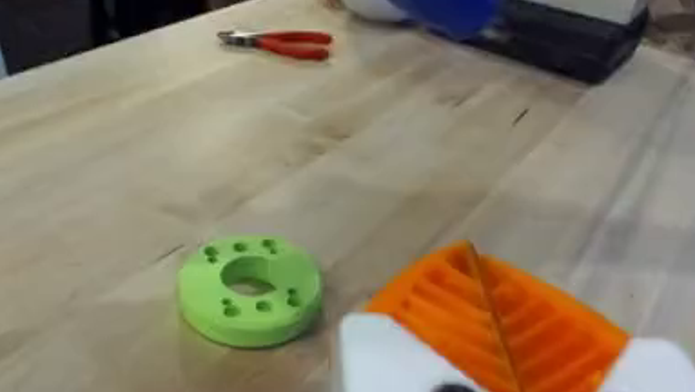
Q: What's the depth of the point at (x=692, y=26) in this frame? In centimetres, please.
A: That's 124.0 centimetres.
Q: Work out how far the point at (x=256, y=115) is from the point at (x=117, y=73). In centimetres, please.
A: About 16.6 centimetres apart.
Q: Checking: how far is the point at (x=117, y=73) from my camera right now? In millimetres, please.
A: Roughly 679 millimetres.
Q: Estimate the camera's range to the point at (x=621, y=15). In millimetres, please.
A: It's 792 millimetres away.
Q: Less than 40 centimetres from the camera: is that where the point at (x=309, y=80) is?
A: no
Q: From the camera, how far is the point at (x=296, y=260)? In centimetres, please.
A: The point at (x=296, y=260) sits about 41.9 centimetres away.
